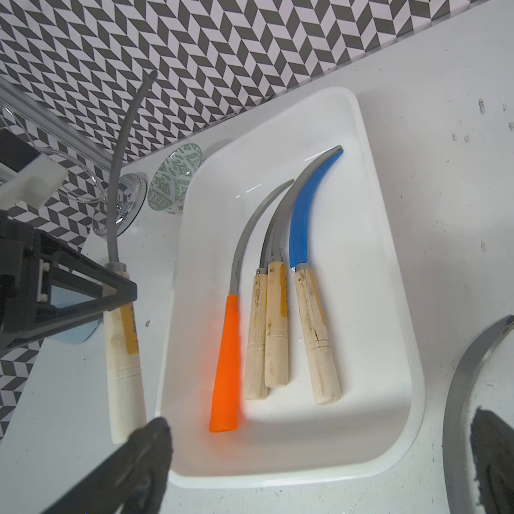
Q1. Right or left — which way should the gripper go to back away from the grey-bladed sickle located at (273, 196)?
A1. right

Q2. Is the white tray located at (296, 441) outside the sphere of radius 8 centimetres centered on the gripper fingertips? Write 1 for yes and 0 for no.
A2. 1

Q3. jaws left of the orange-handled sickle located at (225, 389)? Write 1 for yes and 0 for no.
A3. 0

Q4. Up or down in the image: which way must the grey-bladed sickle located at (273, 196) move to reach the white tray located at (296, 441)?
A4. down

